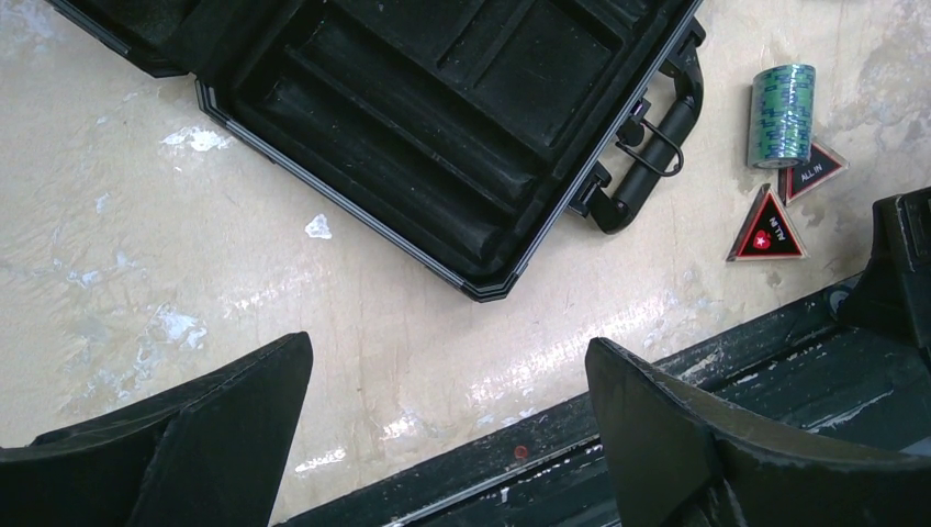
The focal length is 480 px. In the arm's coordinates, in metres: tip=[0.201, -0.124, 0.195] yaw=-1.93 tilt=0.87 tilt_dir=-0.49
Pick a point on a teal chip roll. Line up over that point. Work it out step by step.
Teal chip roll: at (784, 85)
Spot straight below the gripper: (417, 306)
Gap right in the image ≈ 0.260 m
Gap up in the image ≈ 0.162 m
Image right, in the arm's axes = (cos(yaw), sin(yaw)) = (cos(-1.93), sin(-1.93)) = (-0.352, -0.936)
Image up, in the arm's axes = (-sin(yaw), cos(yaw)) = (0.936, -0.352)
Move = gap right × image right + gap up × image up = 0.260 × (-0.352, -0.936) + 0.162 × (0.936, -0.352) = (0.060, -0.300) m
Goal = tip + move = (0.201, -0.124) + (0.060, -0.300) = (0.261, -0.424) m
Length of the move = √(0.060² + (-0.300)²) = 0.306 m
Lined up to begin with (within 0.02 m)? 0.306 ≥ 0.02, so no
